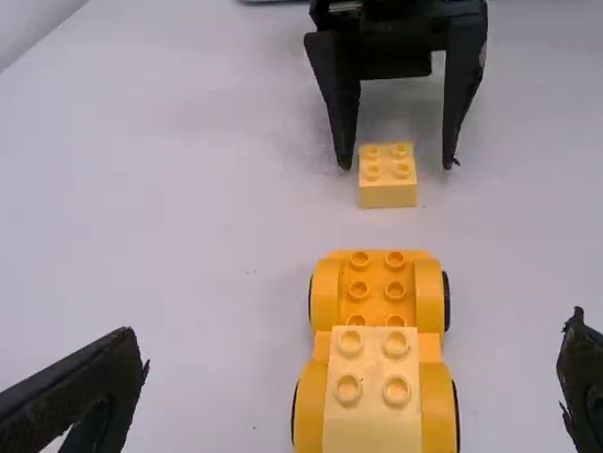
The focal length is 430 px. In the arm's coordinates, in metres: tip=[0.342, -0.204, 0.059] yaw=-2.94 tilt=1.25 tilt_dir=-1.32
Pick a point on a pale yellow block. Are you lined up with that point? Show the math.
Pale yellow block: at (371, 387)
Spot straight below the gripper: (378, 432)
Gap right in the picture: about -0.002 m
Gap up in the picture: about 0.014 m
Picture right, in the arm's axes = (cos(yaw), sin(yaw)) = (cos(-2.94), sin(-2.94)) = (-0.980, -0.200)
Picture up, in the arm's axes = (-sin(yaw), cos(yaw)) = (0.200, -0.980)
Move = gap right * picture right + gap up * picture up = -0.002 * (-0.980, -0.200) + 0.014 * (0.200, -0.980) = (0.005, -0.013) m
New position = tip + move = (0.342, -0.204) + (0.005, -0.013) = (0.347, -0.217) m
Distance to move = sqrt(0.005^2 + (-0.013)^2) = 0.014 m
Lined up (within 0.02 m)? 0.014 < 0.02, so yes
